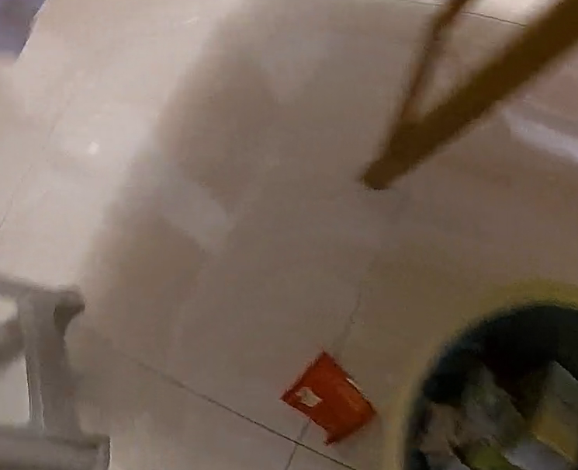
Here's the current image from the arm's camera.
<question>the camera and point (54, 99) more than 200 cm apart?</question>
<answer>no</answer>
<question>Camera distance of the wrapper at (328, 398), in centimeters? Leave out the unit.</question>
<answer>55.1</answer>
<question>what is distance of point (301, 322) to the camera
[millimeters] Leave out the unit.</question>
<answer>612</answer>
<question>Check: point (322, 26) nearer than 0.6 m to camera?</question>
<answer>no</answer>
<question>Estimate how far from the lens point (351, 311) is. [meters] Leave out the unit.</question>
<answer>0.599</answer>
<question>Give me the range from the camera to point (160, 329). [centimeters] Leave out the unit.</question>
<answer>67.2</answer>
